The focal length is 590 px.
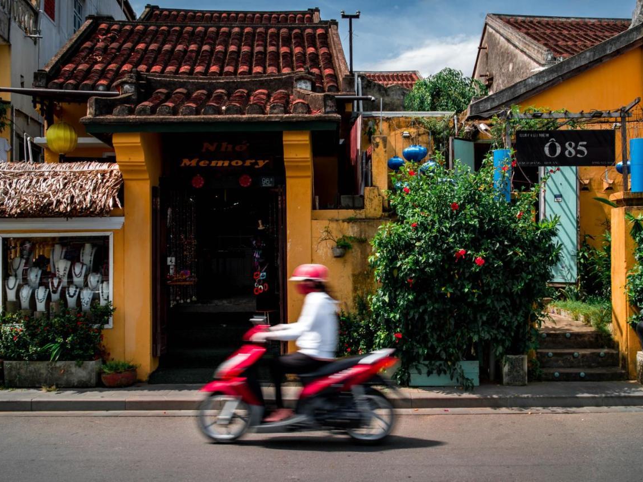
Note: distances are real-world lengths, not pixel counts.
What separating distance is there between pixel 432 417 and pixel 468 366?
1343mm

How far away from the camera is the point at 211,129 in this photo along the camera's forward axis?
894 cm

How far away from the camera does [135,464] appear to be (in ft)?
18.9

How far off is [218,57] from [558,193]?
7544mm

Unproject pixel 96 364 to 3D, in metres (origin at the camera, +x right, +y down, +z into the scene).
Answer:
(-3.33, 1.83, 8.90)

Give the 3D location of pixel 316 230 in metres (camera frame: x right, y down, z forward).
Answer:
(-0.08, -0.16, 9.45)

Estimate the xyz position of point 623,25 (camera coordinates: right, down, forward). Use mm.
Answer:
(9514, -6806, 18495)

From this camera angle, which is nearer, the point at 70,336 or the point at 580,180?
the point at 70,336

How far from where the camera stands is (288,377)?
922 cm

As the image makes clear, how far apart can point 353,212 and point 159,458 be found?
4.88 m

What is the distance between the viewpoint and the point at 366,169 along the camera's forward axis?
1097 centimetres

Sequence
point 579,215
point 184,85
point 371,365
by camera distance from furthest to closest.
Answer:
point 579,215
point 184,85
point 371,365

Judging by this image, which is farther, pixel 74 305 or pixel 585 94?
pixel 585 94

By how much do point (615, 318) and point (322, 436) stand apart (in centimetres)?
550

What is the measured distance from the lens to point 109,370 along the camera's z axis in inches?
349

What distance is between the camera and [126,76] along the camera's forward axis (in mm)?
9355

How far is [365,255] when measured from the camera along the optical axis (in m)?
9.38

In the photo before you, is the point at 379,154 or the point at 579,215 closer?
the point at 379,154

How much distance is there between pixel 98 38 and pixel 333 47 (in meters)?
5.15

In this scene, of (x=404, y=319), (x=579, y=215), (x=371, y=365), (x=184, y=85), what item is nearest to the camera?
(x=371, y=365)

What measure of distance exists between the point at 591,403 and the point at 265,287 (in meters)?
5.56

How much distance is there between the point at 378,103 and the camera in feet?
52.8

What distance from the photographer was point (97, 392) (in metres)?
8.60
